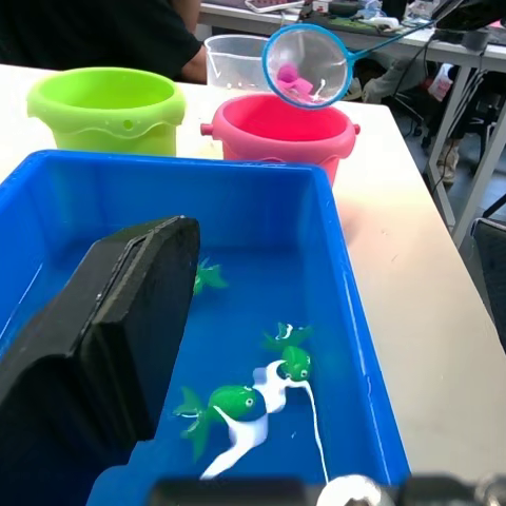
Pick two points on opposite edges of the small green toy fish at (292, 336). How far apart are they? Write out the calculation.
True size ≈ 2.6 cm
Endpoints: (265, 336), (308, 336)
Size in the image = 308 − 265 = 43 px
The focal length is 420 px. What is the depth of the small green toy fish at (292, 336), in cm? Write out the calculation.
Depth = focal length × true size ÷ size in the image = 420 × 2.6 ÷ 43 = 25.4 cm
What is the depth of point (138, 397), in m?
0.07
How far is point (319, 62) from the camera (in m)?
0.33
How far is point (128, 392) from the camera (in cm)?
6.3
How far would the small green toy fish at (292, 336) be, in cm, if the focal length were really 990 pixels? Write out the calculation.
Depth = focal length × true size ÷ size in the image = 990 × 2.6 ÷ 43 = 59.9 cm
